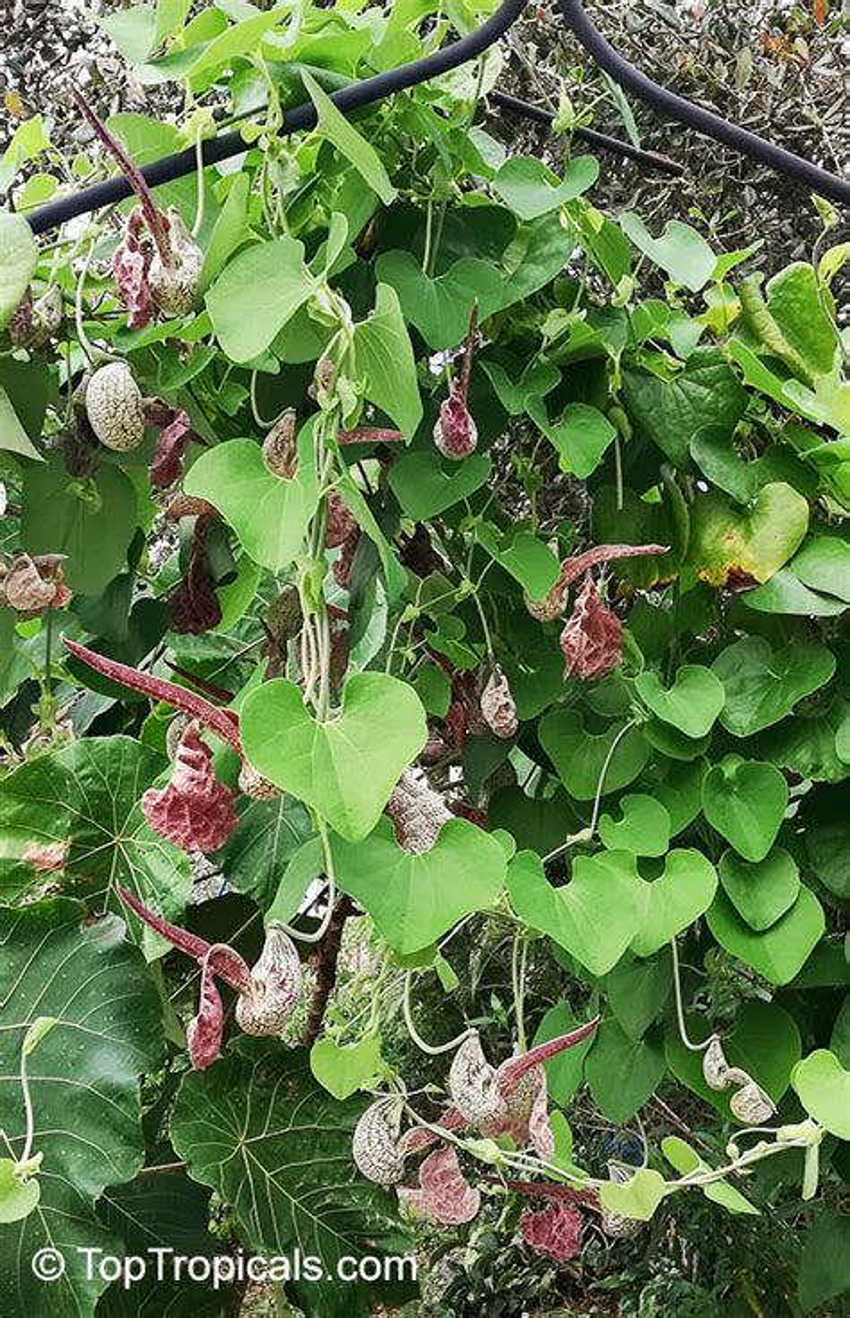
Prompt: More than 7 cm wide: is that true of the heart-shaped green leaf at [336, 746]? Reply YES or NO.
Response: YES.

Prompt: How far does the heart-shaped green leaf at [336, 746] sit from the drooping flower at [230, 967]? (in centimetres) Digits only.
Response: 14.9

